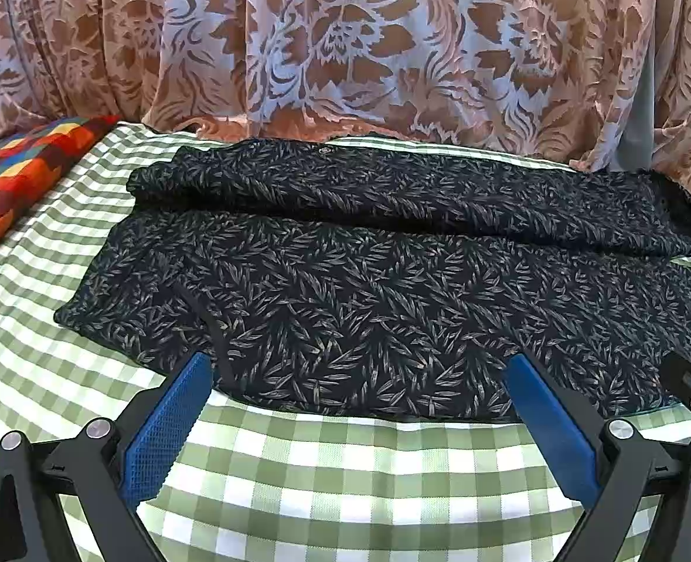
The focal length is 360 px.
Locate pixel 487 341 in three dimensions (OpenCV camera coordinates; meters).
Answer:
(0.091, 0.040, 0.218)

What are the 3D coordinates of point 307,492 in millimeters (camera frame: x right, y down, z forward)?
(-19, 104, 156)

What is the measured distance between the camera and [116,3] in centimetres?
32.5

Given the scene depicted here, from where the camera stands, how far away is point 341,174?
1.093ft

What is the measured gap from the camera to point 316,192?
11.35 inches

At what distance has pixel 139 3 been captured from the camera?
33.0 cm

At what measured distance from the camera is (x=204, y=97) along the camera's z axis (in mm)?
441

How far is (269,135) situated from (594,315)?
40.0 centimetres

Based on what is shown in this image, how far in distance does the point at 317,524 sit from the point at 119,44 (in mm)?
619

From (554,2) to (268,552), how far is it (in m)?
0.572

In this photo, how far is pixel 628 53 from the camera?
253mm

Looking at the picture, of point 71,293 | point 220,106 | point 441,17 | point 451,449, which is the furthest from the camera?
point 220,106

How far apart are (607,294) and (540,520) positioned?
20.1 cm

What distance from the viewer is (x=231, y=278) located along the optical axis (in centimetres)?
24.7

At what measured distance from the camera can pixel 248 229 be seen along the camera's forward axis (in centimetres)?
29.0

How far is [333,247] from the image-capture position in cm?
27.4

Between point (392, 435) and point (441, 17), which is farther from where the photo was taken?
point (441, 17)

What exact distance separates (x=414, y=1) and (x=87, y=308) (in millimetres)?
453

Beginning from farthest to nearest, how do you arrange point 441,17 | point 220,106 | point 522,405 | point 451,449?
point 220,106 > point 441,17 > point 451,449 > point 522,405

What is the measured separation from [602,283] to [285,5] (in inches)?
16.92

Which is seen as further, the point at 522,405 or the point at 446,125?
the point at 446,125

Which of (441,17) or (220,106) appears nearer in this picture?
(441,17)

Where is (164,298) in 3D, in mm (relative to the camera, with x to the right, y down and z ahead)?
(-129, 14, 237)
